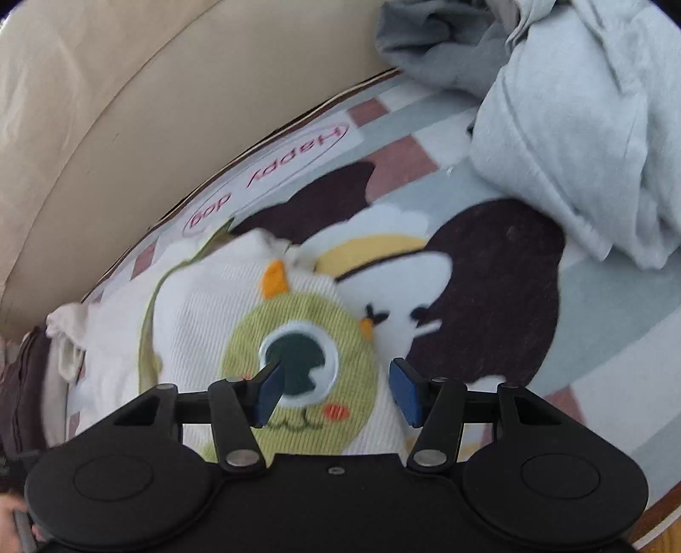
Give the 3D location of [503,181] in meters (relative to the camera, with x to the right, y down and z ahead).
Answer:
(0.114, -0.078, 0.179)

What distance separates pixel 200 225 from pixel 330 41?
31.6cm

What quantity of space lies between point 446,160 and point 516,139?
0.302ft

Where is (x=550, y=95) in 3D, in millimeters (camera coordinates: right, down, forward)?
(119, -111, 116)

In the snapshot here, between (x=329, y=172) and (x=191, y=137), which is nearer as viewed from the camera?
(x=329, y=172)

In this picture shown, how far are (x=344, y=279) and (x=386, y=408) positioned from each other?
0.106 meters

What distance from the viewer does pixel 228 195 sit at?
40.1 centimetres

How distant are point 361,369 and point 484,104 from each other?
0.631ft

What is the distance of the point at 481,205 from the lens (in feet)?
0.662

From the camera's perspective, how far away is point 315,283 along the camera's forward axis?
0.617 ft

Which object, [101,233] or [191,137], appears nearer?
[191,137]

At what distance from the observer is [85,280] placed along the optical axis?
0.592 meters

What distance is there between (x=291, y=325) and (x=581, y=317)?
0.540 feet

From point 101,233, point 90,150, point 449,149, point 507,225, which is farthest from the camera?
point 101,233

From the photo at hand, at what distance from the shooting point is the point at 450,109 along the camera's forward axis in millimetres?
265

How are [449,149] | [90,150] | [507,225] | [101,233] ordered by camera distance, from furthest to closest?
[101,233] → [90,150] → [449,149] → [507,225]

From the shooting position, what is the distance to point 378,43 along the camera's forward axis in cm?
29.1

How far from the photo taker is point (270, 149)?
407 mm

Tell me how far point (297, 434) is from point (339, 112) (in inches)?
14.91

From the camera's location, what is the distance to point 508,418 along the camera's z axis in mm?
68

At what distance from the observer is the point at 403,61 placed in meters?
0.279

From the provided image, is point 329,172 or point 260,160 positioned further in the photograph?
point 260,160

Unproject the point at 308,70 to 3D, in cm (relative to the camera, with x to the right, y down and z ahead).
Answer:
(-3.2, -32.1, 36.4)
